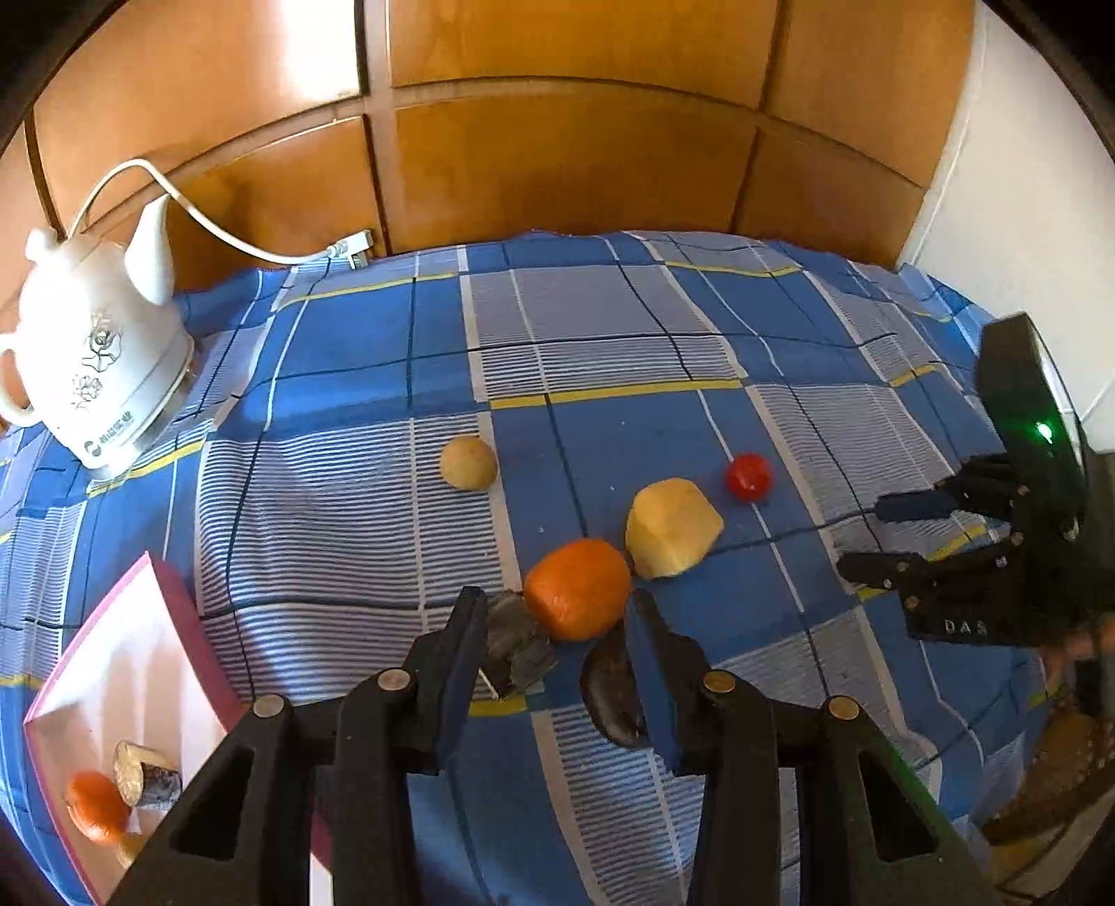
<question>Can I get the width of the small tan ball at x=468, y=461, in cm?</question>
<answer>2.8cm</answer>
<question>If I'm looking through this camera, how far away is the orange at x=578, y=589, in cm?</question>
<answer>14.9cm</answer>
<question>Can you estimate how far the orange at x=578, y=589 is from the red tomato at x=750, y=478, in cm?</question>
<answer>11.4cm</answer>
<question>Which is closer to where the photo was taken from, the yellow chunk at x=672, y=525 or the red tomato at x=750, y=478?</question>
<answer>the yellow chunk</answer>
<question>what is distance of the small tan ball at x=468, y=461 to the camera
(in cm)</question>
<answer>19.6cm</answer>
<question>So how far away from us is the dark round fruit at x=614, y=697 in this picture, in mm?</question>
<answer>130mm</answer>
